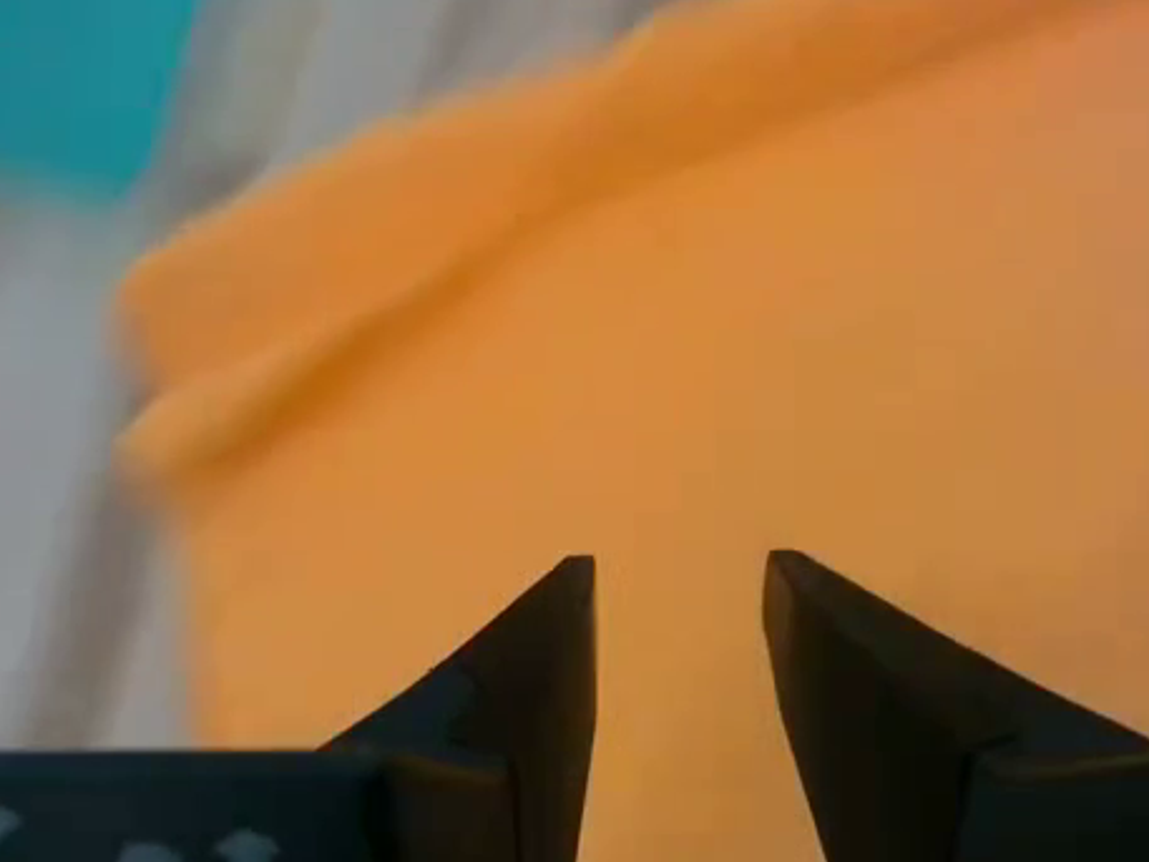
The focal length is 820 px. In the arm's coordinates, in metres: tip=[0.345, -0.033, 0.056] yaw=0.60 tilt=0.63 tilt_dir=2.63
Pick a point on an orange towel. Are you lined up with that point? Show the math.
Orange towel: at (886, 280)
Where the gripper would land, going straight down: (746, 600)
Offset right in the image ≈ 0.032 m
Offset up in the image ≈ 0.064 m
Image right, in the arm's axes = (cos(yaw), sin(yaw)) = (cos(0.60), sin(0.60)) = (0.825, 0.565)
Image up, in the arm's axes = (-sin(yaw), cos(yaw)) = (-0.565, 0.825)
Move = offset right · image right + offset up · image up = 0.032 · (0.825, 0.565) + 0.064 · (-0.565, 0.825) = (-0.010, 0.071) m
Target = tip + move = (0.345, -0.033) + (-0.010, 0.071) = (0.335, 0.038) m
Length of the move = √((-0.010)² + 0.071²) = 0.072 m
Lined up (within 0.02 m)? 0.072 ≥ 0.02, so no
